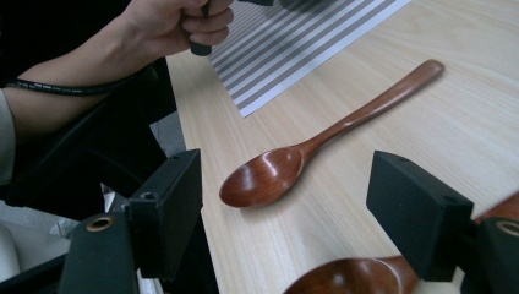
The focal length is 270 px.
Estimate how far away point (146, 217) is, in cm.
6.8
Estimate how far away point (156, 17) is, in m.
0.256
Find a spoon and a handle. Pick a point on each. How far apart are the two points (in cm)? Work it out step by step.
Spoon: at (258, 183), depth ≈ 19.7 cm
Handle: at (201, 50), depth ≈ 29.3 cm
Difference across the image ≈ 14.7 cm
Depth difference = 29.3 - 19.7 = 9.6 cm
Distance = √(difference across the image² + depth difference²) = √(14.7² + 9.6²) = 17.6 cm
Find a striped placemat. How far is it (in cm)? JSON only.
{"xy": [287, 36], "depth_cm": 31.7}
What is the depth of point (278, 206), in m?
0.190
